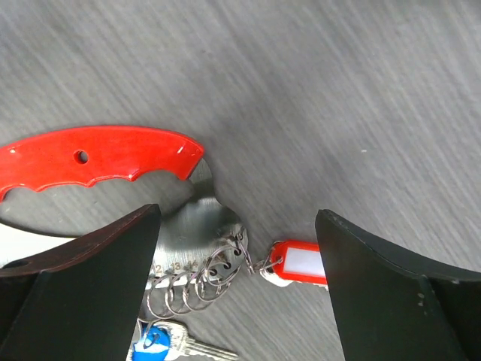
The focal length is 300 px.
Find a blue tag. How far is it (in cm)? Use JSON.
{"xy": [152, 346], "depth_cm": 16.6}
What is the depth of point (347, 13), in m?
0.143
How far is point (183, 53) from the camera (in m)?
0.141
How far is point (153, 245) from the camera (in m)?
0.144
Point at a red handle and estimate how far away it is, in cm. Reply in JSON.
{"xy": [86, 156], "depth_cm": 14.5}
